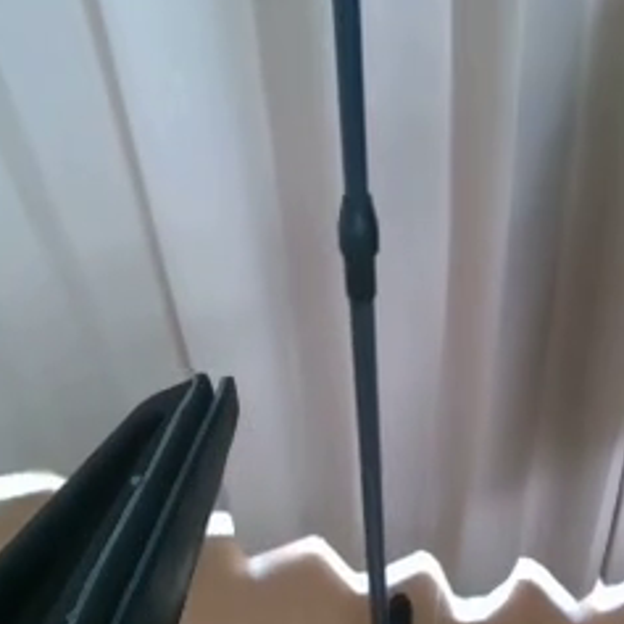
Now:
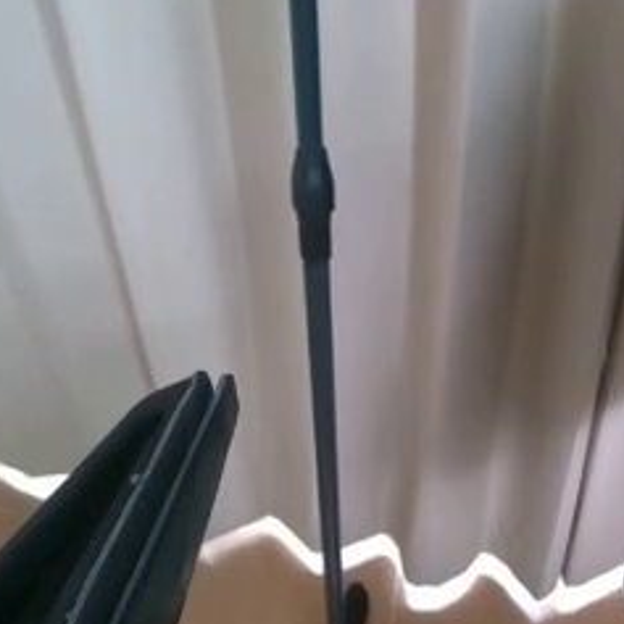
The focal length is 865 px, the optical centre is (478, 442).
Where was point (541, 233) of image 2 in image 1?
[578, 258]
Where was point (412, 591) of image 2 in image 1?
[455, 602]
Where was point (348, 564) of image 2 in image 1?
[393, 579]
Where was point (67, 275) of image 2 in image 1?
[122, 301]
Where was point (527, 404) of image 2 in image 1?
[565, 422]
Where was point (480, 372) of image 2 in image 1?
[519, 392]
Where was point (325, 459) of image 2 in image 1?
[370, 484]
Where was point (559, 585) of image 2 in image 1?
[597, 596]
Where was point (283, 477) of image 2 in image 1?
[328, 491]
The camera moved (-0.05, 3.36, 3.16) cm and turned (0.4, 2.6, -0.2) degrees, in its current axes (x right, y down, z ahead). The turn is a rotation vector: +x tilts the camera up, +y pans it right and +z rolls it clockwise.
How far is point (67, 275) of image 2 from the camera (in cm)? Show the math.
Same point in image 1: (122, 301)
Lens distortion: small
Corrected for the turn = (122, 301) rotated by (-0.4, -2.6, 0.2) degrees = (76, 303)
Disparity in y = 303 - 275 = 28 px
Pixels from centre = 303 - 442 = -139 px
Depth = (focal length * move down - pixels from centre * move ahead) / disparity = (865 * 3.36 - (-139) * 3.16) / 28 = (2906.4 - (-439.24)) / 28 = 3345.64 / 28 = 119.5 cm
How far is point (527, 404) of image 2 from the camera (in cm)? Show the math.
Same point in image 1: (565, 422)
Lens distortion: small
Corrected for the turn = (565, 422) rotated by (-0.4, -2.6, 0.2) degrees = (526, 428)
Disparity in y = 428 - 404 = 24 px
Pixels from centre = 428 - 442 = -14 px
Depth = (focal length * move down - pixels from centre * move ahead) / disparity = (865 * 3.36 - (-14) * 3.16) / 24 = (2906.4 - (-44.24)) / 24 = 2950.64 / 24 = 122.9 cm
